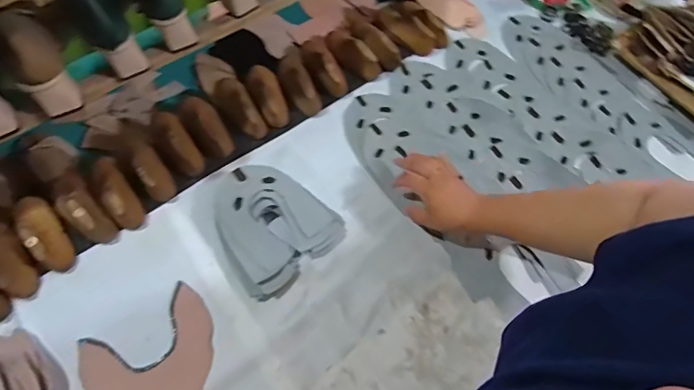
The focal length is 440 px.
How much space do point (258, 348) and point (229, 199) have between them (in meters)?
0.220

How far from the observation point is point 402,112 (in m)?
0.795

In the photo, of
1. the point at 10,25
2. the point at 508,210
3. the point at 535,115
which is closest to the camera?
the point at 508,210

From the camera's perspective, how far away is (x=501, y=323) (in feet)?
2.124

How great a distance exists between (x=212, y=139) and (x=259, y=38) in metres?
0.392

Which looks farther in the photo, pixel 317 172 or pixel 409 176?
pixel 317 172

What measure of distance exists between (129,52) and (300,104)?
0.266 metres

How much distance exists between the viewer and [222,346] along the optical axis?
0.659 m

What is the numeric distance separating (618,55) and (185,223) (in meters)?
0.844

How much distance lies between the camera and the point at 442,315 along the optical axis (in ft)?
2.150

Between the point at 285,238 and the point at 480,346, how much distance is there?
0.330m

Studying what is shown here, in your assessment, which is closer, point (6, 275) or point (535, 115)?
point (6, 275)

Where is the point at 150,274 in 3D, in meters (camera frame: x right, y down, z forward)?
(-0.287, 0.114, 0.704)

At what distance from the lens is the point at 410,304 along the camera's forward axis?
0.667 m

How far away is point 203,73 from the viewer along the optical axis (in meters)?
1.008

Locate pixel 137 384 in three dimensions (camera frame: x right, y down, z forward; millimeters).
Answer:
(-272, 248, 640)

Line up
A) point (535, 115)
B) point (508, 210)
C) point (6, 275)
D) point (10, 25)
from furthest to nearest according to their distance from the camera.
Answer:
point (535, 115), point (6, 275), point (10, 25), point (508, 210)

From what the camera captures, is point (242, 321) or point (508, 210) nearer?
point (508, 210)

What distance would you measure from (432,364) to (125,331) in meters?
0.430

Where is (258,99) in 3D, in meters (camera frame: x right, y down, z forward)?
(-0.149, -0.167, 0.771)

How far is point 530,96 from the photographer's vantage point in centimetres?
79.0

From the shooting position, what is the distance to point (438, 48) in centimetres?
84.1

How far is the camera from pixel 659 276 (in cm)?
26.8
